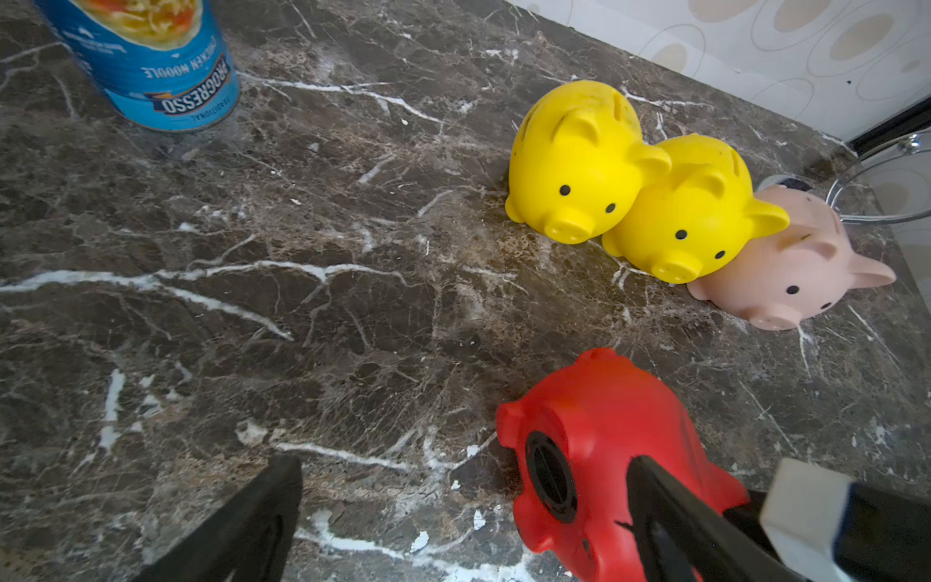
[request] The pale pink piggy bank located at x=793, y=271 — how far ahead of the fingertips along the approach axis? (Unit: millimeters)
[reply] 171 millimeters.
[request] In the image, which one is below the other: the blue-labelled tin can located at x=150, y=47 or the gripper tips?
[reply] The gripper tips appear below the blue-labelled tin can located at x=150, y=47 in the image.
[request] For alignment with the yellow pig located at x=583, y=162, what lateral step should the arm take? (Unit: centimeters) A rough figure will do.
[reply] Around 8 centimeters to the right.
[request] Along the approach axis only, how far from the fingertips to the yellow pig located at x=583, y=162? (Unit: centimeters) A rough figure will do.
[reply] The yellow pig located at x=583, y=162: 17 centimeters.
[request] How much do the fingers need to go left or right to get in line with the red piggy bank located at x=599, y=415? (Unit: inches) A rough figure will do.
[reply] Something like 3 inches to the right.
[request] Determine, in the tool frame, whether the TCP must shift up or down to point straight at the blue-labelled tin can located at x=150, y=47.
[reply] It's up in the gripper's frame.
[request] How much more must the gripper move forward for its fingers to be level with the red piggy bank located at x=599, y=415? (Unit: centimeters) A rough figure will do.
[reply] 5 centimeters in the pointing direction.
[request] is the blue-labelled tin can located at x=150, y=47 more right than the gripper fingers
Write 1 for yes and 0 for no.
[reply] 0
